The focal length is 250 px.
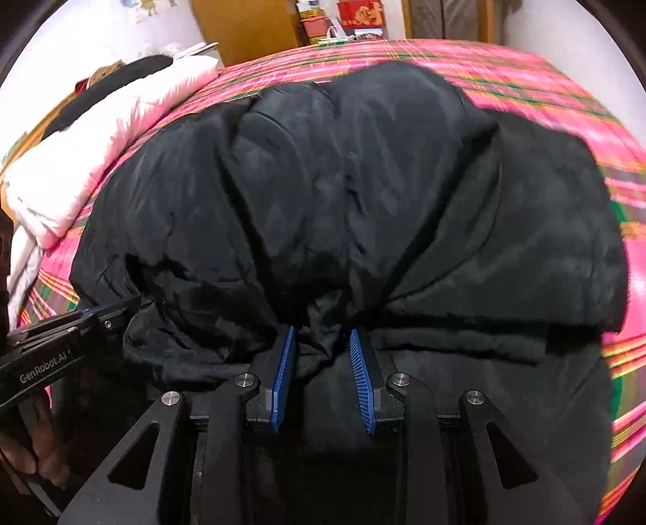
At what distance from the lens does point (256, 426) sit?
0.204 ft

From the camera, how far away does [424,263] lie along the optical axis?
102mm

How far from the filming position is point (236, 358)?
112 millimetres

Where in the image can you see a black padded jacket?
[363, 181]

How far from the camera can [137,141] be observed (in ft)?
1.759

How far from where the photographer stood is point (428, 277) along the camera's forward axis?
0.103 meters

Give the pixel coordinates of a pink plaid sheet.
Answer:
(525, 68)

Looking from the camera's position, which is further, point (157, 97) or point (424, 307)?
point (157, 97)

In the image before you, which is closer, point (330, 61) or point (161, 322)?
point (161, 322)

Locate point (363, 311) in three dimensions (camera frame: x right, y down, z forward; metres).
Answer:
(0.019, 0.017, 0.108)

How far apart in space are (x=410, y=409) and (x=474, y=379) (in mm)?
54

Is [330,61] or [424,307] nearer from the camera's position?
[424,307]

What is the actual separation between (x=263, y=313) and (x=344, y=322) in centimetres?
3.7

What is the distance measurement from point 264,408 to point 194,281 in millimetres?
74

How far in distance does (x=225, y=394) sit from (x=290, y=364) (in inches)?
1.20

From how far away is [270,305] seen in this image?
0.110 m

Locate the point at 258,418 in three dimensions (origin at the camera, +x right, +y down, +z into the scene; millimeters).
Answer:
(-18, 43, 62)

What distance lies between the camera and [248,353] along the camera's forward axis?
11.3 cm

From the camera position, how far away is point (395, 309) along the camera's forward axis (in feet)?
0.350
